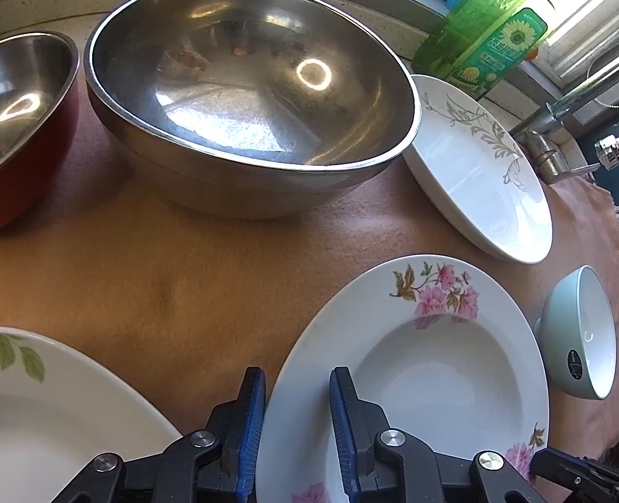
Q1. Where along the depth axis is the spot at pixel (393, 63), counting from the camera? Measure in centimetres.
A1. The camera is 14.2 cm from the spot at pixel (393, 63).

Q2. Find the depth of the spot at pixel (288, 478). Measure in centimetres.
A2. Maybe 9.8 cm.

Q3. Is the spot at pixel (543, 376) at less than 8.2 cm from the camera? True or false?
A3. False.

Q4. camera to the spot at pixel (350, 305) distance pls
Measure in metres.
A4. I'd say 0.132 m.

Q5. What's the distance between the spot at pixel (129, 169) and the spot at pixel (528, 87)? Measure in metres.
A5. About 0.583 m apart.

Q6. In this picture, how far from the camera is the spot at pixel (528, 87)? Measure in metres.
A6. About 0.406 m from the camera.

